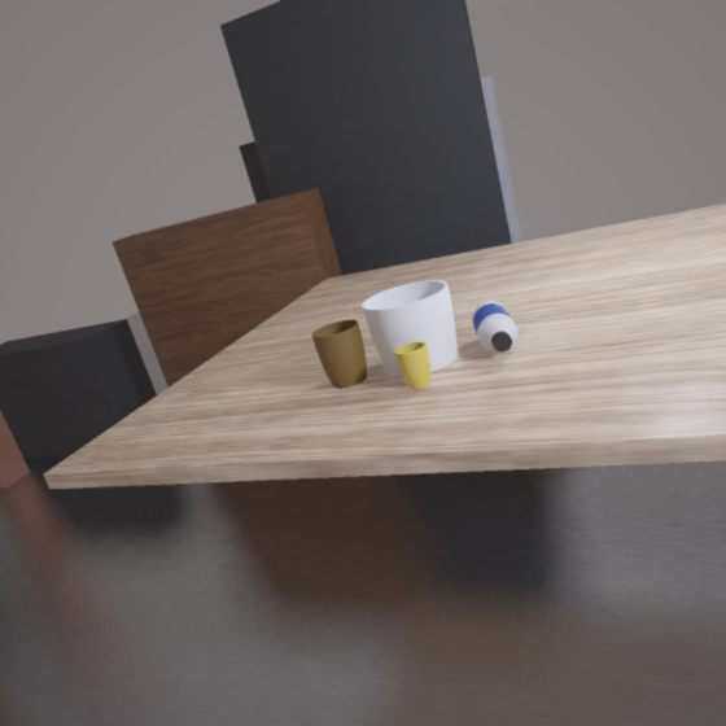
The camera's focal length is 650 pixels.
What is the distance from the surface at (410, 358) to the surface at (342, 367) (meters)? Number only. 0.14
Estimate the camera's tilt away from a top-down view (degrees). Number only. 72
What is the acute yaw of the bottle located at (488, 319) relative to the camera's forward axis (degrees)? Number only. 8
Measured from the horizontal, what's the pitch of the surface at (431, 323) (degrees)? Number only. 87
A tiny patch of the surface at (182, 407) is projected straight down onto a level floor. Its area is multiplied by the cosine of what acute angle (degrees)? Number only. 0
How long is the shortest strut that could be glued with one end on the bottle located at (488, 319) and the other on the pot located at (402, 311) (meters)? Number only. 0.03
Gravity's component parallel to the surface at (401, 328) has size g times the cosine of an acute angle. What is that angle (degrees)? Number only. 3
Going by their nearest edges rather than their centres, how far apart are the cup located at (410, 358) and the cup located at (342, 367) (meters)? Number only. 0.08
